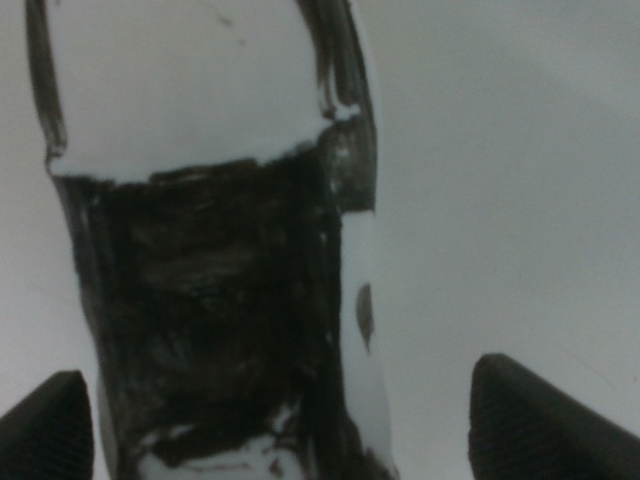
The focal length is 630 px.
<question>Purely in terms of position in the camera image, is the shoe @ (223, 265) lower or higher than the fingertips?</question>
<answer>higher</answer>
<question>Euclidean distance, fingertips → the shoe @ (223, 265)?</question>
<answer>0.048 m</answer>
